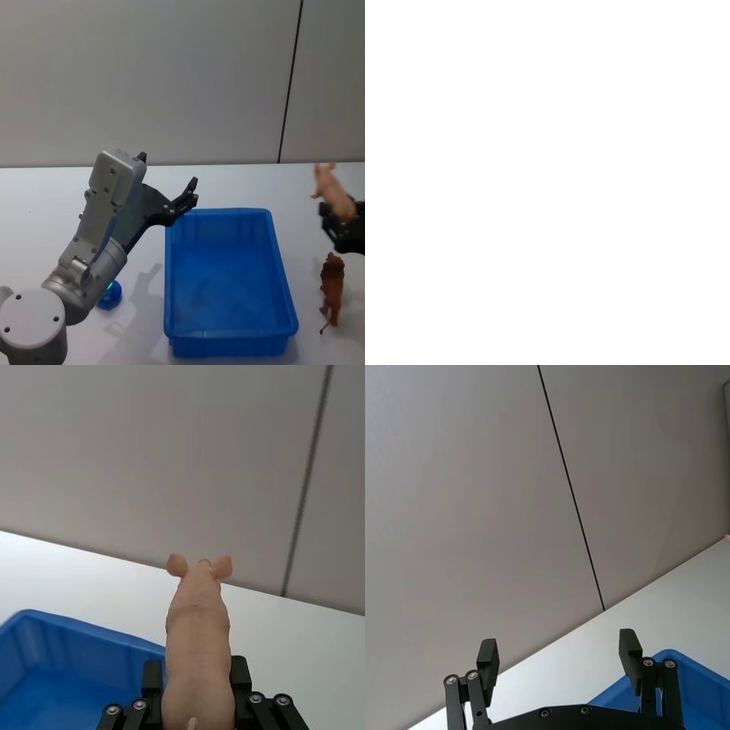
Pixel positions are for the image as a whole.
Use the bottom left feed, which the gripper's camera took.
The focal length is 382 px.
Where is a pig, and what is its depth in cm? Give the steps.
Position in the image: (197, 634)
Endpoints: (166, 651), (230, 651)
Apparent size = 230 − 166 = 64 px
Real size ≈ 2.7 cm
Depth = focal length × real size / apparent size = 382 × 2.7 / 64 = 16.1 cm
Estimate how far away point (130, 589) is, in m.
0.540
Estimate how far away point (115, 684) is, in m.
0.387
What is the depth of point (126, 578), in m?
0.562
